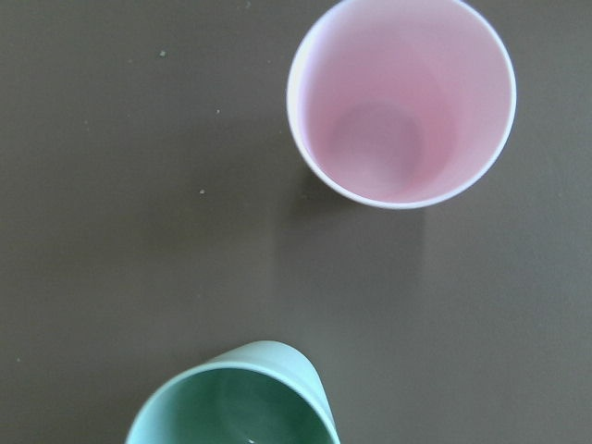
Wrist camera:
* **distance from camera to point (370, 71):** 20.5 centimetres.
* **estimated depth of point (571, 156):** 21.9 centimetres.
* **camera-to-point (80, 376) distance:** 23.2 centimetres.
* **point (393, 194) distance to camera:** 22.2 centimetres.
